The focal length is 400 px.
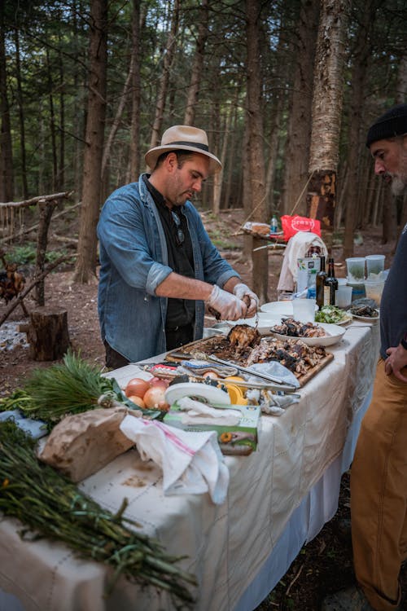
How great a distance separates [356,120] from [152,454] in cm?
1282

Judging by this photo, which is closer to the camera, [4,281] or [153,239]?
[153,239]

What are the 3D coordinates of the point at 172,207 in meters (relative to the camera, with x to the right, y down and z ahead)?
(-0.23, -0.74, 3.05)

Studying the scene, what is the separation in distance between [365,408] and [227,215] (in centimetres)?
2135

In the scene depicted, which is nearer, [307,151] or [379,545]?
[379,545]

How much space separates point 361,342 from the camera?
287cm

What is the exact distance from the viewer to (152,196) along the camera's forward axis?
113 inches

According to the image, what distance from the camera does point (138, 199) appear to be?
2768mm

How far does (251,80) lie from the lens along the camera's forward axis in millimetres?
7730

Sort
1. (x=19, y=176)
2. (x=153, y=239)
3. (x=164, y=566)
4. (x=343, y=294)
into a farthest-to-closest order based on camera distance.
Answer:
(x=19, y=176)
(x=343, y=294)
(x=153, y=239)
(x=164, y=566)

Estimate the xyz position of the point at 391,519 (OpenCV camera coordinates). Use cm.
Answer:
(103, 117, 221)

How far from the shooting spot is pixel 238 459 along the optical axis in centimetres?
138

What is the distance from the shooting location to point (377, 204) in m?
29.5

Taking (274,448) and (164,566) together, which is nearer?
(164,566)

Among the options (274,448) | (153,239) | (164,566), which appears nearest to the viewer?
(164,566)

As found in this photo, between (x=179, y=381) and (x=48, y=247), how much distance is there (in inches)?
579

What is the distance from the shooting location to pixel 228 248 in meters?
17.1

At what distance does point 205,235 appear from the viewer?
339 centimetres

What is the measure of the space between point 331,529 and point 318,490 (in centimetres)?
59

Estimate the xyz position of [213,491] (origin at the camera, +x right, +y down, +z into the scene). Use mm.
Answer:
(30, 557, 1208)

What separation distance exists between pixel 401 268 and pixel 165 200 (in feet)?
5.43

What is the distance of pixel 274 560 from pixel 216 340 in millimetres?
1276

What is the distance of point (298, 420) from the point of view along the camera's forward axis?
190 cm
